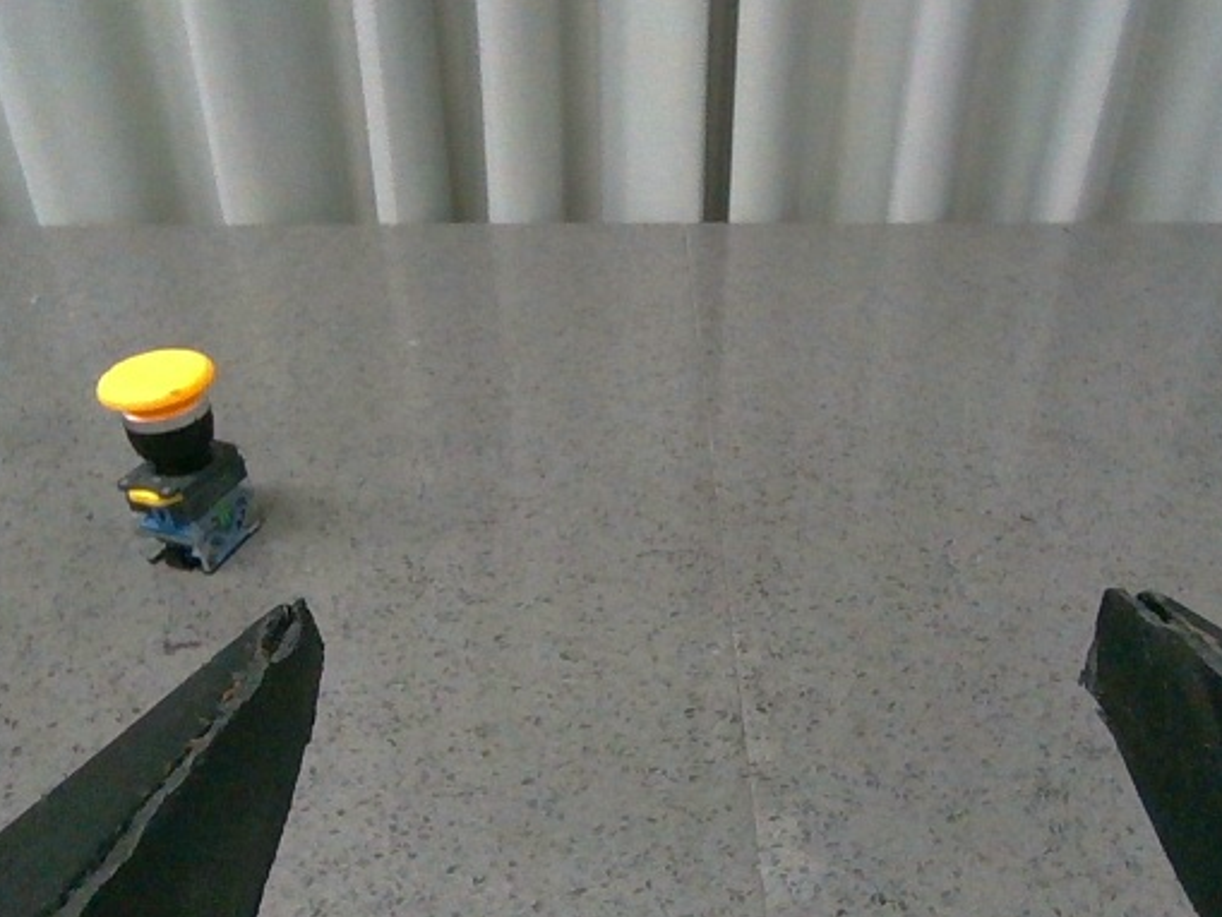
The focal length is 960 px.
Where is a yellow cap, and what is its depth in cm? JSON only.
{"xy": [152, 387], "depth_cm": 32.3}
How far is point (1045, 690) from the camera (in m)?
0.304
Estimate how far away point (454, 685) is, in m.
0.307
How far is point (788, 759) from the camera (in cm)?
28.1
